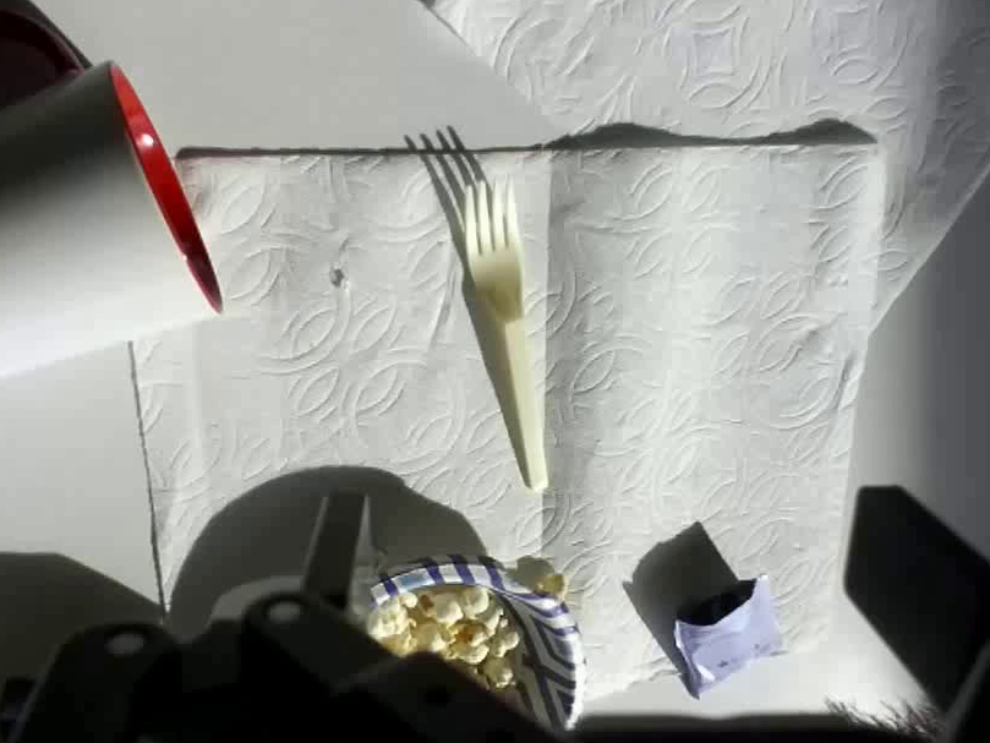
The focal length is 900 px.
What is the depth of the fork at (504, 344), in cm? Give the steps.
True span: about 14.2 cm
Endpoints: (484, 182), (522, 478)
Apparent span = sqrt((522 - 484)^2 + (478 - 182)^2) = 298 px
Distance from the camera = focal length * true span / apparent span = 900 * 14.2 / 298 = 42.9 cm
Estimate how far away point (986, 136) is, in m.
0.45
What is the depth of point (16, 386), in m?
0.36
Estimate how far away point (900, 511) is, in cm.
14.5
